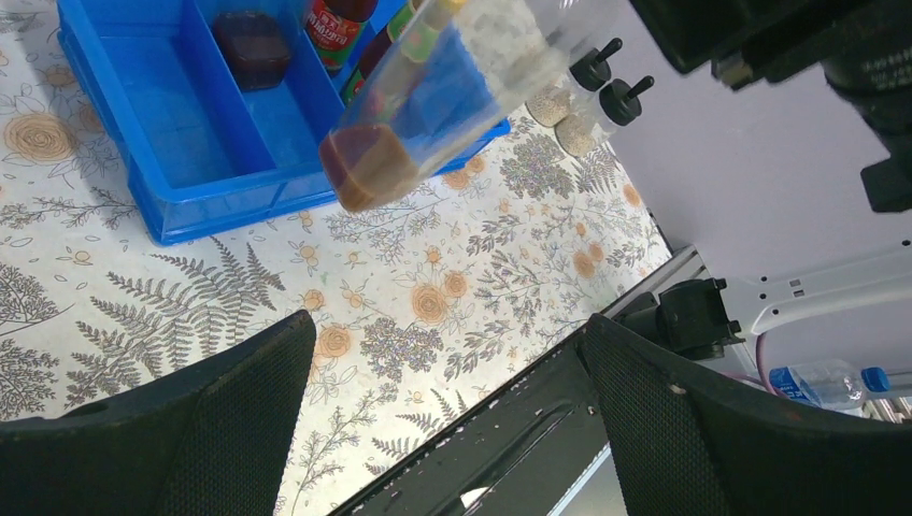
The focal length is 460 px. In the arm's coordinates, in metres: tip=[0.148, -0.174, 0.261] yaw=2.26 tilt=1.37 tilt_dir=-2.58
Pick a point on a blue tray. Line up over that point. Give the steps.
Blue tray: at (216, 144)
Where the gripper would land: (269, 416)
Gap right in the image ≈ -0.084 m
Gap up in the image ≈ 0.214 m
Image right, in the arm's axes = (cos(yaw), sin(yaw)) = (cos(2.26), sin(2.26)) = (-0.636, 0.772)
Image up, in the arm's axes = (-sin(yaw), cos(yaw)) = (-0.772, -0.636)
Move = gap right × image right + gap up × image up = -0.084 × (-0.636, 0.772) + 0.214 × (-0.772, -0.636) = (-0.112, -0.201) m
New position = tip + move = (0.148, -0.174) + (-0.112, -0.201) = (0.036, -0.375) m
Distance to move = √((-0.112)² + (-0.201)²) = 0.230 m
Already lined up (within 0.02 m)? 0.230 ≥ 0.02, so no
